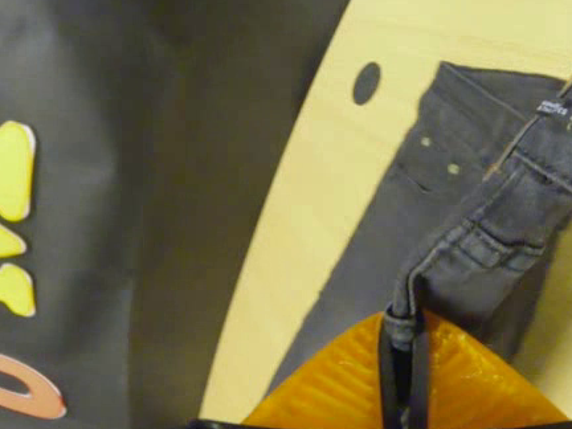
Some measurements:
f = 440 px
(1) what depth is the spot at x=236, y=48 at
Reply in plain English.
Solution: The spot at x=236, y=48 is at a depth of 511 mm.
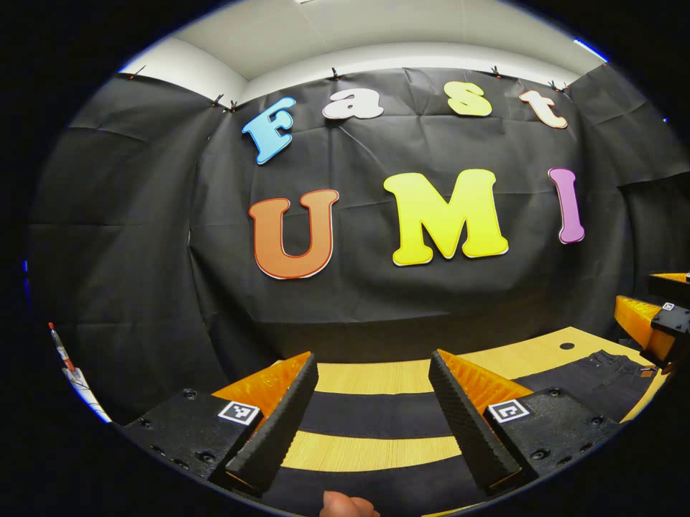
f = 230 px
(2) what depth is the spot at x=459, y=146 at
Reply in plain English.
Solution: The spot at x=459, y=146 is at a depth of 654 mm.
